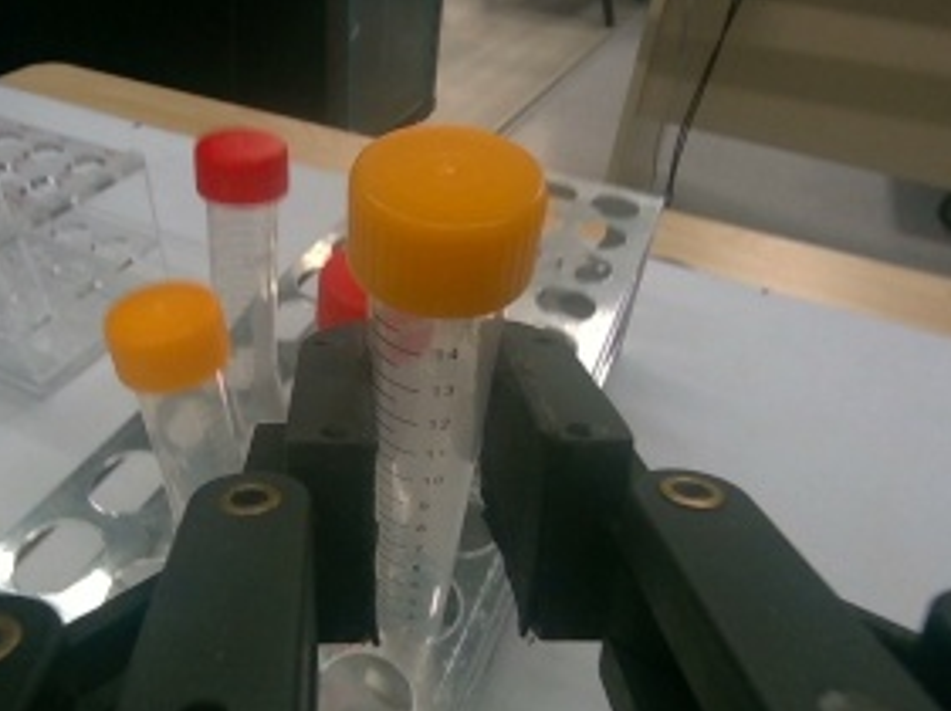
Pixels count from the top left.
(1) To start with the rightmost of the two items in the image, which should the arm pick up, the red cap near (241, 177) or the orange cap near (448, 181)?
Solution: The orange cap
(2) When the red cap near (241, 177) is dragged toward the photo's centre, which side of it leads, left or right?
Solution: Right
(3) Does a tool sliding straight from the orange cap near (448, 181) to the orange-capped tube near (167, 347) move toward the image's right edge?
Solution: No
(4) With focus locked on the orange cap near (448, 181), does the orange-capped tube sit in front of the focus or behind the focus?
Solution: Behind the focus
